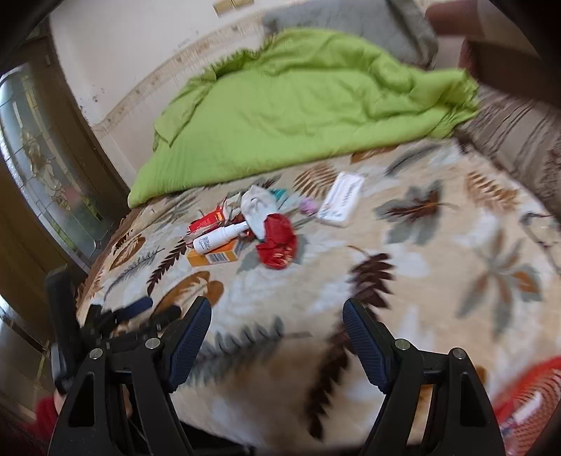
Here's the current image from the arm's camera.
Quick one: the spot at (184, 224) or the spot at (145, 361), which is farther out from the camera? Format: JSON
=> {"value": "spot at (184, 224)"}
Is distance camera to the spot at (238, 254) smaller than 60 centimetres? Format: JSON
=> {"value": true}
So how far is the spot at (123, 265) from the spot at (145, 361), in centimetres? Format: JSON
=> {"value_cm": 59.9}
distance camera the spot at (123, 265)
Give it in centimetres. Format: JSON
=> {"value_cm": 51.0}
What's the depth to the spot at (313, 222), in centimetres? Format: JSON
=> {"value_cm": 36.6}
